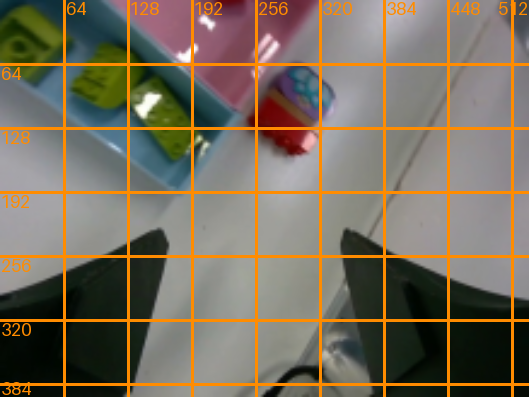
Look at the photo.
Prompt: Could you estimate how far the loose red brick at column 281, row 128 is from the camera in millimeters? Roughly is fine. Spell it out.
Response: two hundred ninety-five millimetres

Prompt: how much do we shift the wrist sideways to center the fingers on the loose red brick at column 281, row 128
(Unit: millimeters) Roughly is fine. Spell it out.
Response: right: twenty-one millimetres

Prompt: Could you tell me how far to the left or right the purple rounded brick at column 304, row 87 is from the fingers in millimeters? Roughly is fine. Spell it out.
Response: right: forty-three millimetres

